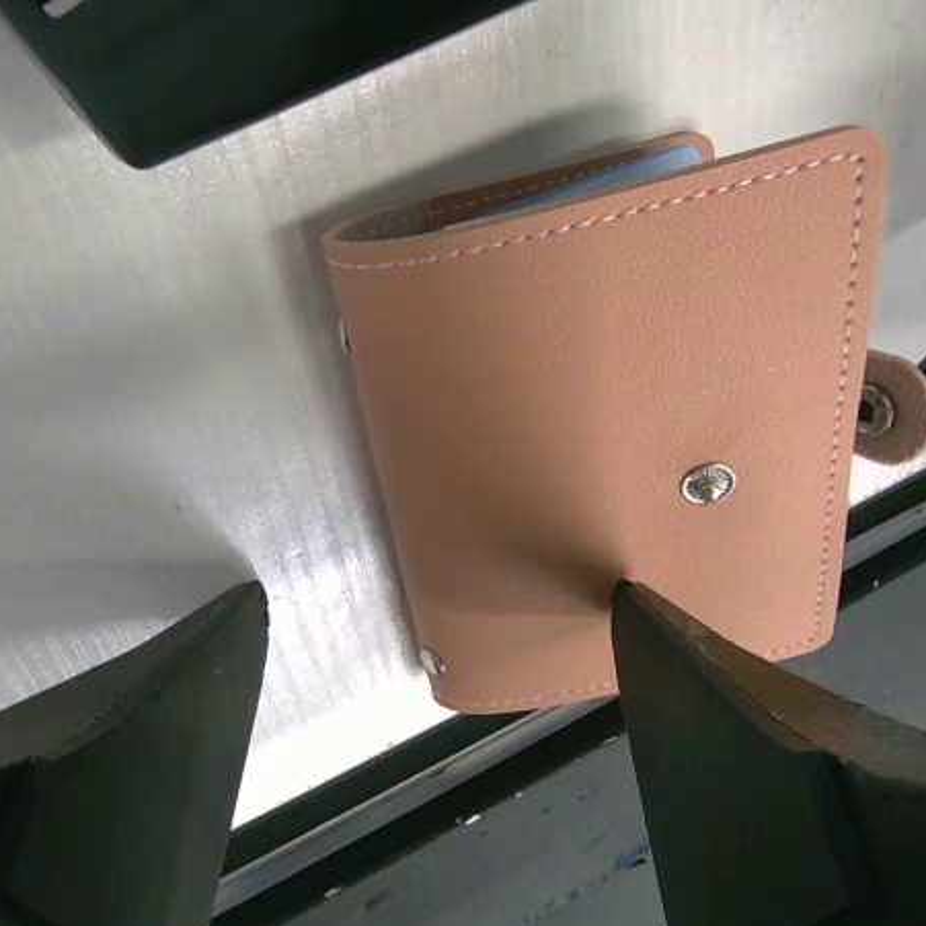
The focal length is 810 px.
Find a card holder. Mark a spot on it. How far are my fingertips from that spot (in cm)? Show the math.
Where the fingertips would meet: at (436, 598), depth ~ 14.9 cm
Card holder: at (604, 391), depth ~ 12.5 cm
Ahead = object depth - fingertip depth = 12.5 - 14.9 = -2.4 cm
Right of the fingertips ~ 2.6 cm
Down from the fingertips ~ -3.5 cm
Straight-line distance = sqrt(ahead**2 + right**2 + down**2) = sqrt((-2.4)**2 + 2.6**2 + (-3.5)**2) = 5.0 cm
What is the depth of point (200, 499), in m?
0.14
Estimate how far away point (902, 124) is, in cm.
17.1
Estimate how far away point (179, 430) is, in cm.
13.0
